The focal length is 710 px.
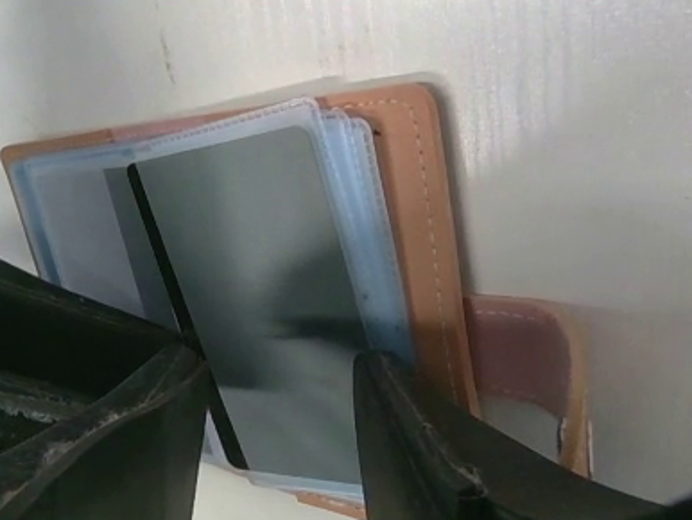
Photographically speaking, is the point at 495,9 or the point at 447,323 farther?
the point at 447,323

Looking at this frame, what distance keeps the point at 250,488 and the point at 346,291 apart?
0.305 ft

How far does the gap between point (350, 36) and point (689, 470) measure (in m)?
0.098

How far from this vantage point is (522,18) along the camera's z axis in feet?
0.374

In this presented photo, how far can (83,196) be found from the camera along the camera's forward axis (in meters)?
0.191

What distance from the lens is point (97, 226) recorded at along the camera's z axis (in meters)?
0.192

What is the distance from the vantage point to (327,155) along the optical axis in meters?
0.139

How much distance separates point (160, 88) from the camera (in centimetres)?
17.2

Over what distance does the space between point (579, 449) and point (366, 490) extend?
4.2 centimetres

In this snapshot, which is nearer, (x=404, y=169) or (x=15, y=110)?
(x=404, y=169)

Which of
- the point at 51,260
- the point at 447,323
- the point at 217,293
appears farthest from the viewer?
the point at 51,260

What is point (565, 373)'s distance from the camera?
12.9cm

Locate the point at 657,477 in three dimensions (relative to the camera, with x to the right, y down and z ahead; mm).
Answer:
(55, 39, 127)

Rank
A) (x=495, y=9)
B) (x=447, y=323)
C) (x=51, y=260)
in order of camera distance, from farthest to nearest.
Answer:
(x=51, y=260)
(x=447, y=323)
(x=495, y=9)

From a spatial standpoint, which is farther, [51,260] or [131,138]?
[51,260]

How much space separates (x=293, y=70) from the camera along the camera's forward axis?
145mm

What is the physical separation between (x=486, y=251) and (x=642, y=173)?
0.102 feet

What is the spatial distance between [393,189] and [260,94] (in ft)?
0.132

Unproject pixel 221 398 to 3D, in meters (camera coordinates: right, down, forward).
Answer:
(-0.033, 0.037, 0.183)

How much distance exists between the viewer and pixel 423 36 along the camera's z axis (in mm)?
125

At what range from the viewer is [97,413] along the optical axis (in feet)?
0.323

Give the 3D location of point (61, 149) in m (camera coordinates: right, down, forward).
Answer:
(-0.084, -0.032, 0.201)

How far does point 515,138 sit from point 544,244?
0.019 meters
